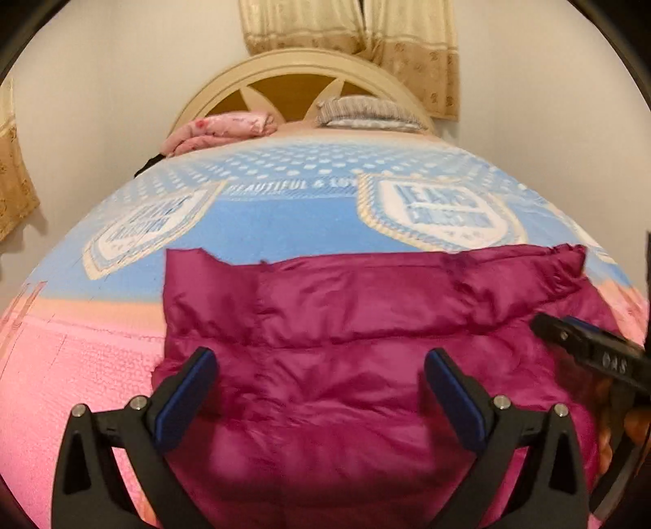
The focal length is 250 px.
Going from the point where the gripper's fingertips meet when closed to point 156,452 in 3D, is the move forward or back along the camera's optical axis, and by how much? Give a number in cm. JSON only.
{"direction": "back", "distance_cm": 8.7}

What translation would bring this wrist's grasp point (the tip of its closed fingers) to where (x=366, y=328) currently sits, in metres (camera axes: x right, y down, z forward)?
(0.028, -0.005, 0.013)

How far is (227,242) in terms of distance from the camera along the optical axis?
0.995 feet

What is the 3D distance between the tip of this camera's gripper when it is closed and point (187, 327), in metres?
0.084

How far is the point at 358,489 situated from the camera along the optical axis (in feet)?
0.278

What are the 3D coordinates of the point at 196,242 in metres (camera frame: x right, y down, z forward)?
(-0.167, -0.047, 0.309)

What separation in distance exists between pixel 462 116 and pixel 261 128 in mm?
1336

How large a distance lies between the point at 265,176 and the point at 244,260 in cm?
30.0

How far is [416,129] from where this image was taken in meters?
1.092

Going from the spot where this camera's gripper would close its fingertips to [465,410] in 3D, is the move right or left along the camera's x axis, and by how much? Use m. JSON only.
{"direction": "right", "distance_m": 0.051}

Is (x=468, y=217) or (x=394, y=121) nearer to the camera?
(x=468, y=217)

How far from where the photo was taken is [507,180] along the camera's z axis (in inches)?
21.48

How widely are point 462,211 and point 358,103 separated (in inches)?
40.46

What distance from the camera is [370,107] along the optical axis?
1048mm

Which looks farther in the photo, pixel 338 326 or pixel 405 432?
pixel 338 326

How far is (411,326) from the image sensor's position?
0.473ft

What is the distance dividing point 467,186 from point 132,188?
37.65 inches

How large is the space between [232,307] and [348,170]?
450 mm

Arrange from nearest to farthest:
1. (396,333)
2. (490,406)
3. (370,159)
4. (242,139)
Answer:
(490,406) → (396,333) → (370,159) → (242,139)

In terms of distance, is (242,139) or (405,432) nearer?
(405,432)

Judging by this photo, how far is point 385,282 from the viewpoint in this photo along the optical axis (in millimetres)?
162

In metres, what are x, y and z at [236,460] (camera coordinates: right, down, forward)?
(-0.040, 0.088, 0.092)

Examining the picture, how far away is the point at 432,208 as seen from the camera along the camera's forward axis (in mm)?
376

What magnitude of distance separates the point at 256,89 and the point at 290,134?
0.576m

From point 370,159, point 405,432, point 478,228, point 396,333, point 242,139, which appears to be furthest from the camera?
point 242,139

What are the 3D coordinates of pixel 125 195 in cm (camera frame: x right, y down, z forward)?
(-58.4, -24.8, 56.0)

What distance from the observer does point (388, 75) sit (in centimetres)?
107.3
